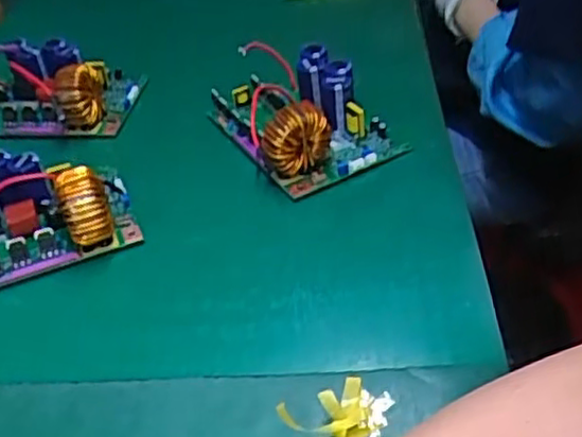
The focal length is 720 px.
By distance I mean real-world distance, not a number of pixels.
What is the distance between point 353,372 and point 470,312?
10.2 centimetres

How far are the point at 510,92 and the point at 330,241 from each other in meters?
0.304

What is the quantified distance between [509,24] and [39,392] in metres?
0.610

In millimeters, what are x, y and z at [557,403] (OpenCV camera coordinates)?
(145, 101, 391)

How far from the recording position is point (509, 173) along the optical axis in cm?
93.9

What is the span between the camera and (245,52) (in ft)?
2.467

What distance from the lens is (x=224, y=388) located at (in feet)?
1.647

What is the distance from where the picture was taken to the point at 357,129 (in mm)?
709

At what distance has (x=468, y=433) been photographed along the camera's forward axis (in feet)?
1.252

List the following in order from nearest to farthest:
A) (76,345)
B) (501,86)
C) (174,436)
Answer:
(174,436) → (76,345) → (501,86)

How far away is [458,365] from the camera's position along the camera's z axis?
499 mm

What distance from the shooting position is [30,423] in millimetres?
489

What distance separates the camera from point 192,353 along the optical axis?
0.529m

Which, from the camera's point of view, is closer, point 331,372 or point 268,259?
point 331,372

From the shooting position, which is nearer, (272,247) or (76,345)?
(76,345)

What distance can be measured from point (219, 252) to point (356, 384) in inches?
7.12

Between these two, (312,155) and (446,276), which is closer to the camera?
(446,276)

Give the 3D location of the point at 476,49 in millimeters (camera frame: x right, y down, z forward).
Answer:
(211, -192, 818)

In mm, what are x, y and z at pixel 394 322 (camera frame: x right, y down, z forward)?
(77, 78, 534)

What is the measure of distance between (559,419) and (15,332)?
0.390 meters

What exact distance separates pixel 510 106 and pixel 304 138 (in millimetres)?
262

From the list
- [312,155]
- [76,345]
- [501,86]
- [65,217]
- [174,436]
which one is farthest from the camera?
[501,86]

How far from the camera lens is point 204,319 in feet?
1.836
